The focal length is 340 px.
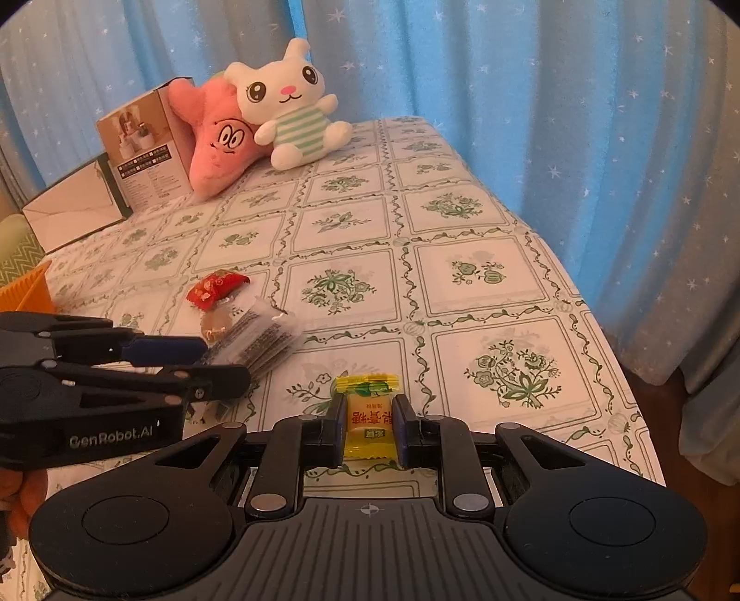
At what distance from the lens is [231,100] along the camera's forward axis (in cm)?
39.4

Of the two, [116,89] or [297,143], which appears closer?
[297,143]

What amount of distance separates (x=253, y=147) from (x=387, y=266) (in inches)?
13.20

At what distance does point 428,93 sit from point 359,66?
0.146 meters

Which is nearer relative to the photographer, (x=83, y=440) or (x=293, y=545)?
(x=293, y=545)

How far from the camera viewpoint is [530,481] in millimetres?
60

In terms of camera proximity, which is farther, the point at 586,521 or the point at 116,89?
the point at 116,89

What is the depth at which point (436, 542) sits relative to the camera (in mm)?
47

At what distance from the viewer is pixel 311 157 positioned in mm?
424

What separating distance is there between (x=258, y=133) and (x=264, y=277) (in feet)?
0.816

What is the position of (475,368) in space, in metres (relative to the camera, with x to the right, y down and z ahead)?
(0.060, 0.028, 0.187)

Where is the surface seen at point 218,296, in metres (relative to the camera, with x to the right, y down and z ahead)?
(-0.118, -0.018, 0.256)

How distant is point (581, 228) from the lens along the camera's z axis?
642 mm

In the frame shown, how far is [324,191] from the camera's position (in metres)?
0.365

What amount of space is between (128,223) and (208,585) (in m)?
0.589

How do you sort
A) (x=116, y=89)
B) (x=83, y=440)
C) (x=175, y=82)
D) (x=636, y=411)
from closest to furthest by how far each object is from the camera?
(x=83, y=440), (x=636, y=411), (x=175, y=82), (x=116, y=89)

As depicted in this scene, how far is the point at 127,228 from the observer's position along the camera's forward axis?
0.436 meters

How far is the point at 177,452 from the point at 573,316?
223 millimetres

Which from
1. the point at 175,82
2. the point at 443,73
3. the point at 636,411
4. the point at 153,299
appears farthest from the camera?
the point at 443,73

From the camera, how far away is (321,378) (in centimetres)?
20.0

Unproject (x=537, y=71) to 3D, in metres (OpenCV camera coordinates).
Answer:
(0.317, -0.464, 0.467)

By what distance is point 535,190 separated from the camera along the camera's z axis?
25.55 inches

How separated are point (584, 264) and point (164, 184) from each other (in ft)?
3.050
